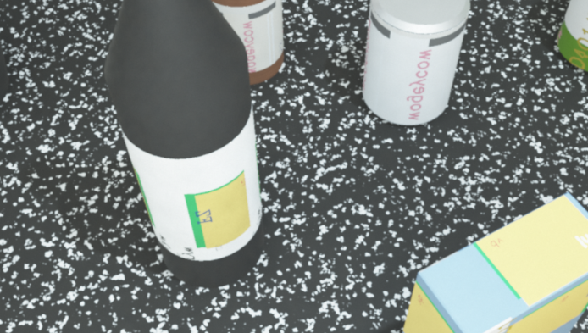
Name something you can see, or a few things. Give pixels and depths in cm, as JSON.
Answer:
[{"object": "can", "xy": [413, 44], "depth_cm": 51.9}]

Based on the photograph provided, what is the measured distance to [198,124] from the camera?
369 mm

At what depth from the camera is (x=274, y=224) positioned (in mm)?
539

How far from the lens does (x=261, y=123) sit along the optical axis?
1.968 ft

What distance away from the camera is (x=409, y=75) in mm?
545

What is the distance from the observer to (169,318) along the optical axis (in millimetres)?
495

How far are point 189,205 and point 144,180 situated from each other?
0.098 ft

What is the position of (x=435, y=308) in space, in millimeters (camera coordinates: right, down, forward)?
(63, 63, 318)

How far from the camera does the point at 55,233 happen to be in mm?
538

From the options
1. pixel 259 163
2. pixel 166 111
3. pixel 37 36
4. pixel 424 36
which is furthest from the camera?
pixel 37 36

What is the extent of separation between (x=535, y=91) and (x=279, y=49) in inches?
8.91

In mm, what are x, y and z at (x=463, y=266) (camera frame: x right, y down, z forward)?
(77, 45, 320)

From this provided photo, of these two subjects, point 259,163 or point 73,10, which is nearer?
point 259,163

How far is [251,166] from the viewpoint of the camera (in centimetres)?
43.4

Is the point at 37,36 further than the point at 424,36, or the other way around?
the point at 37,36

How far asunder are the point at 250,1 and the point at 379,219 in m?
0.20

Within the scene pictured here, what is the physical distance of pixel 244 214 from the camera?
45.7 cm

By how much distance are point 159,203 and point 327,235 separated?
14.9 cm
